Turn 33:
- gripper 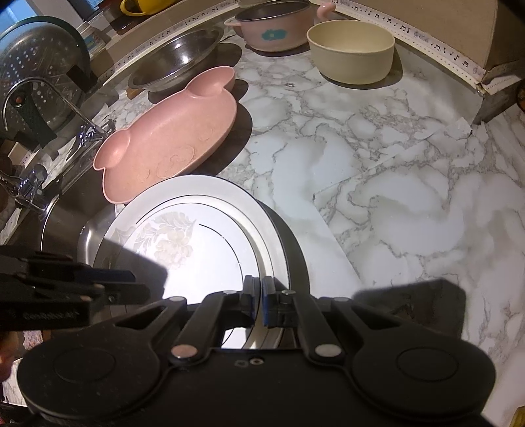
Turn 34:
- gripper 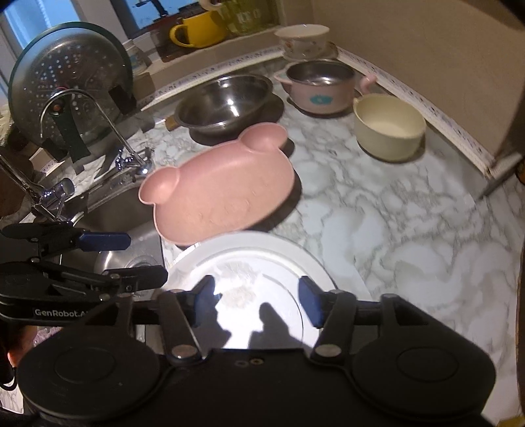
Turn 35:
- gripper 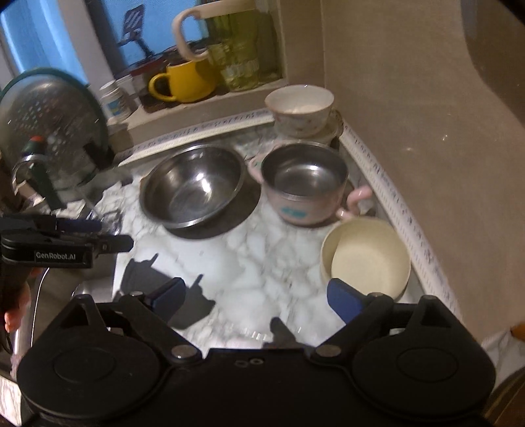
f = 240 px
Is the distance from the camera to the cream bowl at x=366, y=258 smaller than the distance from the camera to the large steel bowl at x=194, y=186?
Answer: yes
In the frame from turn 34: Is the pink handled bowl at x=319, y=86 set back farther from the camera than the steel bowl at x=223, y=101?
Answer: no
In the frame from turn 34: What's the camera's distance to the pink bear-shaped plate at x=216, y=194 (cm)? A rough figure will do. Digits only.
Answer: 35
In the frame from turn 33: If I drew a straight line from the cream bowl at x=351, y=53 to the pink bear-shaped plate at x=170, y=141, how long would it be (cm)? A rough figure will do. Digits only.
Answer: 24
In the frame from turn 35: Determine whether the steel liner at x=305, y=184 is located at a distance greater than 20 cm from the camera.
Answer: yes
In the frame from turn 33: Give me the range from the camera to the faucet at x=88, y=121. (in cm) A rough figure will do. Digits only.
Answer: 36
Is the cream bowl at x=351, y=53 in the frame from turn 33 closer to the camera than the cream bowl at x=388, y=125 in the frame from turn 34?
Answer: yes
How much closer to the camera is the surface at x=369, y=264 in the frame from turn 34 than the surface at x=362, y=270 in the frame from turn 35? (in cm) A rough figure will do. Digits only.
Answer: 6
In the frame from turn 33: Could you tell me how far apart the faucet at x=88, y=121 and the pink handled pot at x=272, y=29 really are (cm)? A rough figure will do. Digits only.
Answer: 36
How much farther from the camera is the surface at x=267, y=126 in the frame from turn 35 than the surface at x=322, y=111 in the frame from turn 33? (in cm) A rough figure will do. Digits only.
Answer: 22
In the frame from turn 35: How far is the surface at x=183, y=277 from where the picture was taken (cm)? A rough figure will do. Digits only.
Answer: 34
